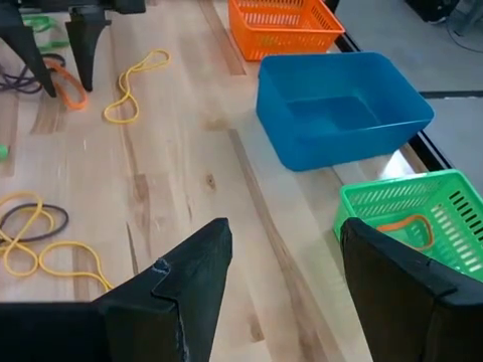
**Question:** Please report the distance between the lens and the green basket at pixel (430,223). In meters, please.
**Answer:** 0.358

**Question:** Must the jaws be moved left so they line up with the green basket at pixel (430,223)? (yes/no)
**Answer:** no

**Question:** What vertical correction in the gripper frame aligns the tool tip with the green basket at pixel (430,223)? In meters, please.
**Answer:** down: 0.118

